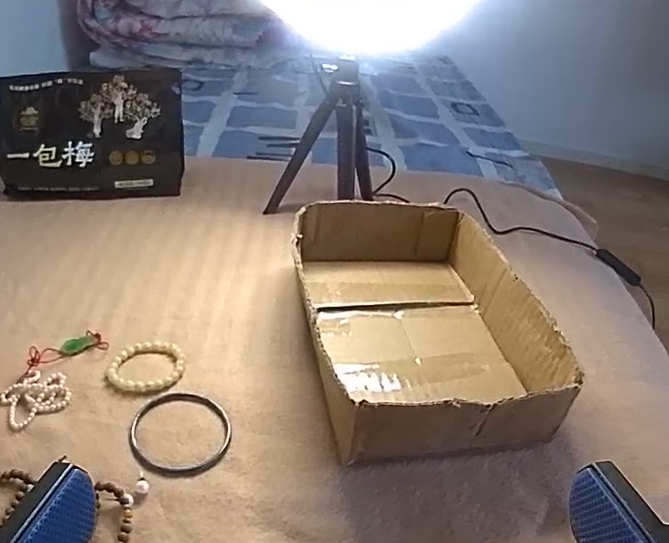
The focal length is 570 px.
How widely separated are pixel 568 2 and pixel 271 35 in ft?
3.437

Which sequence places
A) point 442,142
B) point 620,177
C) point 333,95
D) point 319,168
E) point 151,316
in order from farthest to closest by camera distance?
1. point 620,177
2. point 442,142
3. point 319,168
4. point 333,95
5. point 151,316

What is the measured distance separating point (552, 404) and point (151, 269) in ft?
1.248

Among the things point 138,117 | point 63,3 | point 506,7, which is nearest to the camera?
point 138,117

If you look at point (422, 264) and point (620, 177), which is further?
point (620, 177)

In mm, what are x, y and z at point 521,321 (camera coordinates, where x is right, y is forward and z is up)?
(153, 441, -40)

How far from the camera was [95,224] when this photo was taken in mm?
588

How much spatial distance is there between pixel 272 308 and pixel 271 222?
0.520 feet

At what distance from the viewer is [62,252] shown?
0.538 metres

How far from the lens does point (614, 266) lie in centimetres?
63.5

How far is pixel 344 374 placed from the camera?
1.383 ft

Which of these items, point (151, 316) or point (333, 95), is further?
point (333, 95)

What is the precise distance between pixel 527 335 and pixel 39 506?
1.319ft

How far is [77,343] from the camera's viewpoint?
0.427 meters

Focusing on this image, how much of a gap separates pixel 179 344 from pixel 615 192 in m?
1.699

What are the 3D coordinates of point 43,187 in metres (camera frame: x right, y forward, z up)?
(-0.353, 0.617, 0.106)

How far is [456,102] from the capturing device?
1205mm

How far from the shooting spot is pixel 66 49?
3.927 feet

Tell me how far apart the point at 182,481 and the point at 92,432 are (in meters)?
0.078

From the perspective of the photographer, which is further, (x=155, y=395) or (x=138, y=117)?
(x=138, y=117)

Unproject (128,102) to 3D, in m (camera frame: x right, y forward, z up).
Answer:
(-0.239, 0.607, 0.200)

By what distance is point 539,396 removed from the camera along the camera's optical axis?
0.334 meters

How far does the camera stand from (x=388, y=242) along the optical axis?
1.832 feet
